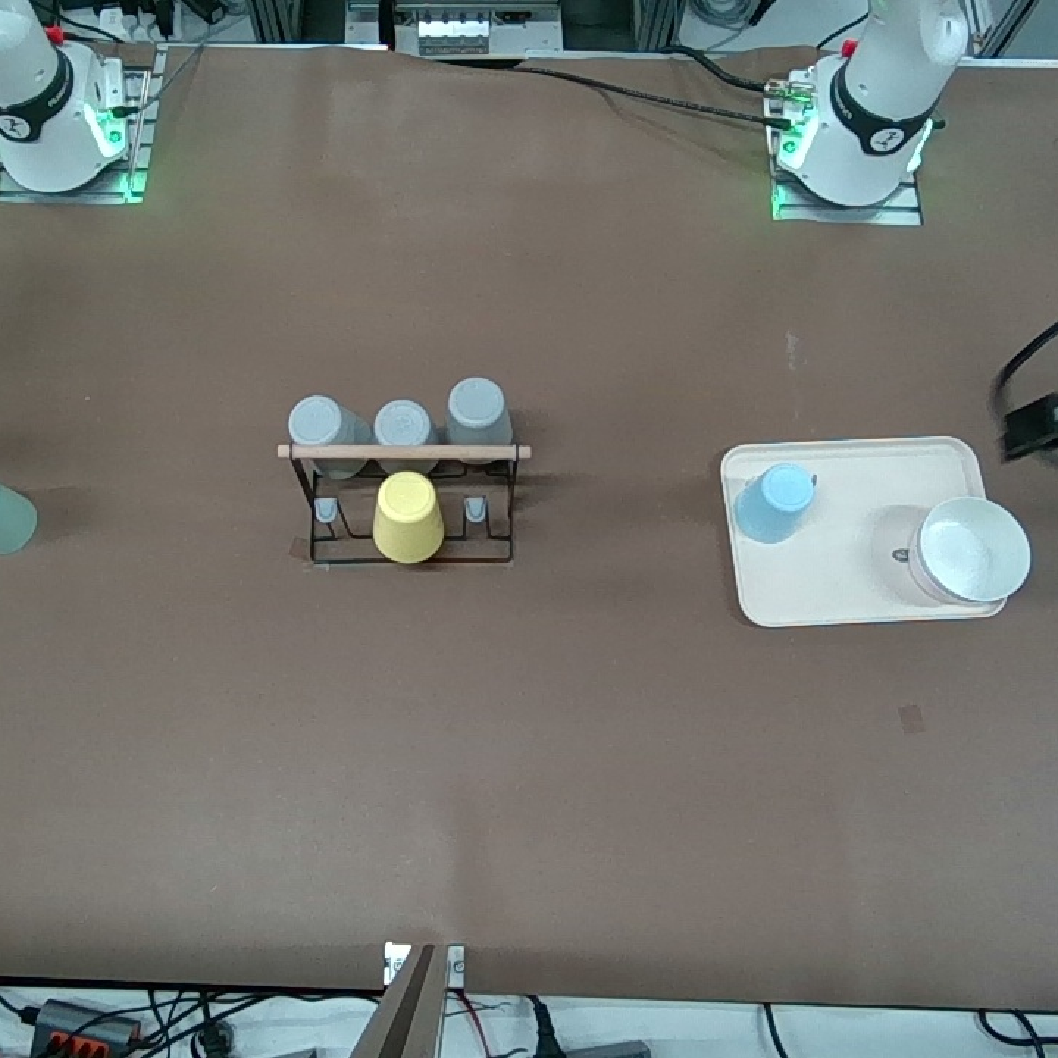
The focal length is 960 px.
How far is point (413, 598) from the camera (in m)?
1.093
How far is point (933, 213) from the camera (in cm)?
126.1
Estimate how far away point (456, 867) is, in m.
0.996
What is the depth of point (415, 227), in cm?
123.7
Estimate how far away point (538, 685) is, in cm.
106.3
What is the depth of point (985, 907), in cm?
98.5
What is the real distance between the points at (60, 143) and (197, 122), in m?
0.191
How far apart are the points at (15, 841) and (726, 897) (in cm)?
74.4
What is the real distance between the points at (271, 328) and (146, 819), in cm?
60.2
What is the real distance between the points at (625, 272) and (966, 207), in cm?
46.5
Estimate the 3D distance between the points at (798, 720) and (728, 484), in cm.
28.0
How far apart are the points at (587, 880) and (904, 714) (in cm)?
39.4
